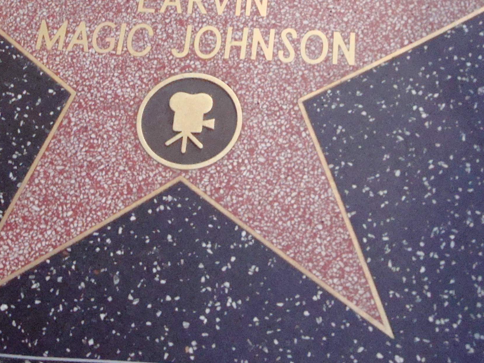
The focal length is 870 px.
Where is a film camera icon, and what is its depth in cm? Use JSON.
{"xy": [190, 117], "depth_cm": 113.1}
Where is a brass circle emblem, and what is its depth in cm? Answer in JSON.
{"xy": [189, 121], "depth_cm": 112.9}
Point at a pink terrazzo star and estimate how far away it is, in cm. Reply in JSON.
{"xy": [152, 54], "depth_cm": 117.0}
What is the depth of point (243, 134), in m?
1.12
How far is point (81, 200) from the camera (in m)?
1.11
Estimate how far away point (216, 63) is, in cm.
115.7
